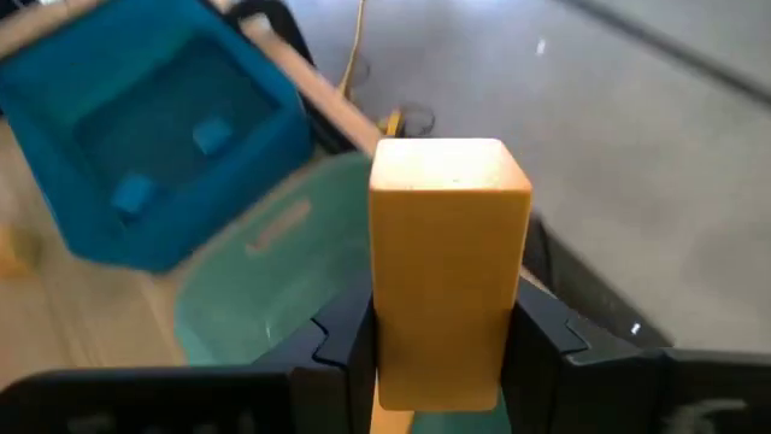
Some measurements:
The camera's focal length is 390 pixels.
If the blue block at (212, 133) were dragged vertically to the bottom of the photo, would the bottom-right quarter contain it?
no

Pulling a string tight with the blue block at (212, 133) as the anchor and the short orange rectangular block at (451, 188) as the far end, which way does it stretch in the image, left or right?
right

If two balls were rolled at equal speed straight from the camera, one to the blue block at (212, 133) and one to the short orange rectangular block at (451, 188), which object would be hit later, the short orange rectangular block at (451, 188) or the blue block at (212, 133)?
the blue block

